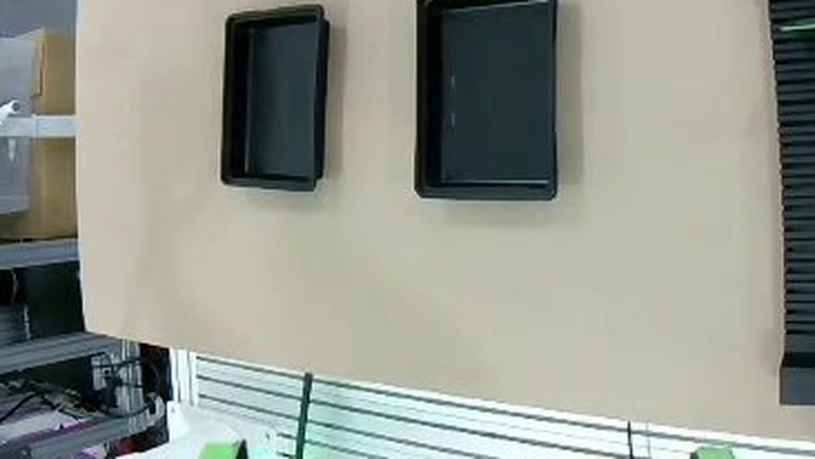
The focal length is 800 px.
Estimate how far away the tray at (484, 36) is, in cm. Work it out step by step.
Actual span ≈ 12.8 cm
Opposite edges: (417, 89), (555, 89)
Span in pixels = 555 - 417 = 138 px
Depth = focal length * actual span / span in pixels = 800 * 12.8 / 138 = 74.2 cm
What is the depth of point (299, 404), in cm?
105.0
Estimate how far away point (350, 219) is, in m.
0.809
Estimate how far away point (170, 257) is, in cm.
96.2
